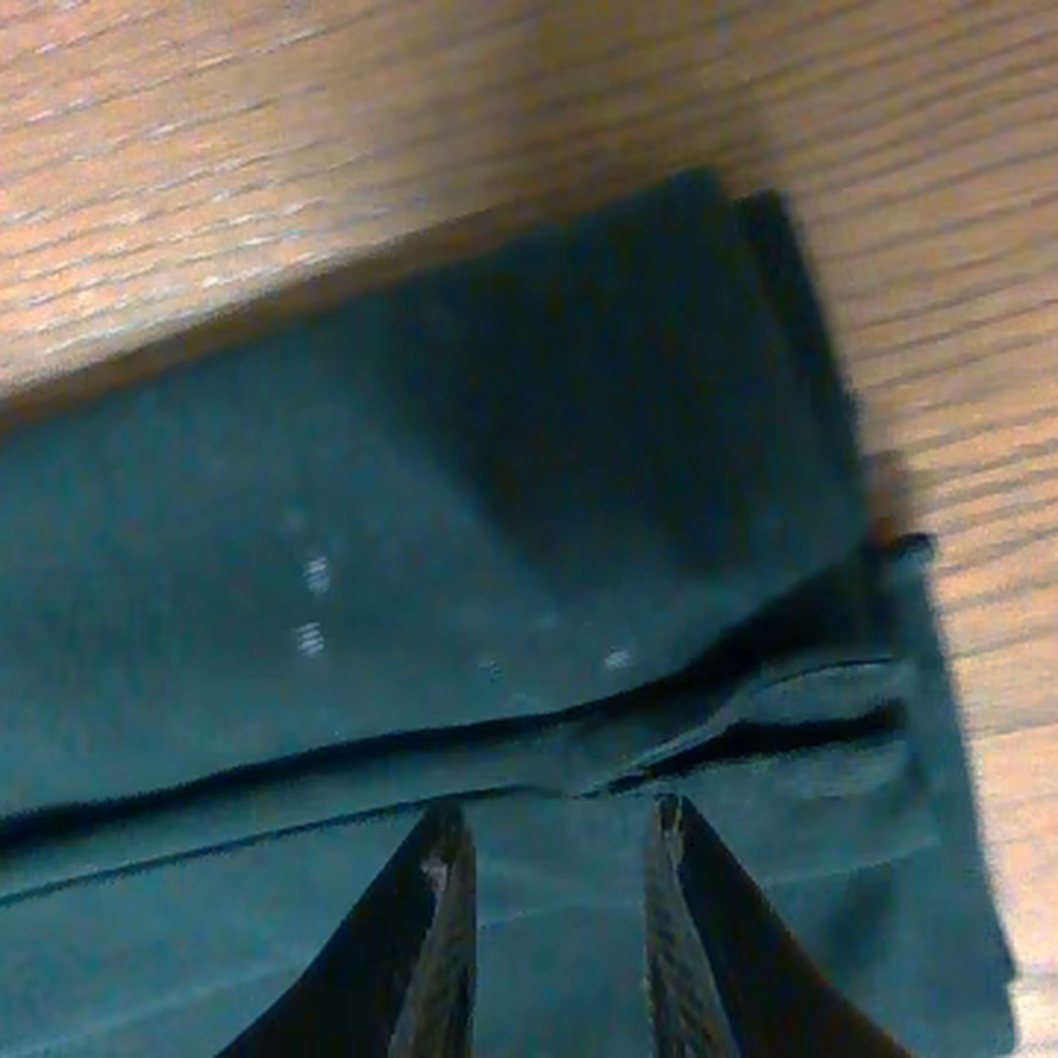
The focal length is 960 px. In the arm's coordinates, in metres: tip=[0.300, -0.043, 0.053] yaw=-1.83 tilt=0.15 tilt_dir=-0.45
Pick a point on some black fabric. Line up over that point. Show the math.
Black fabric: pixel (69, 706)
Where the gripper would land: (543, 645)
Error right in the picture ≈ -0.077 m
Error up in the picture ≈ -0.011 m
Picture right, in the arm's axes = (cos(yaw), sin(yaw)) = (cos(-1.83), sin(-1.83)) = (-0.256, -0.967)
Picture up, in the arm's axes = (-sin(yaw), cos(yaw)) = (0.967, -0.256)
Move = error right · picture right + error up · picture up = -0.077 · (-0.256, -0.967) + (-0.011) · (0.967, -0.256) = (0.009, 0.077) m
New position = tip + move = (0.300, -0.043) + (0.009, 0.077) = (0.309, 0.034) m
Distance to move = √(0.009² + 0.077²) = 0.078 m
Lined up before the move (within 0.02 m)? 0.078 ≥ 0.02, so no
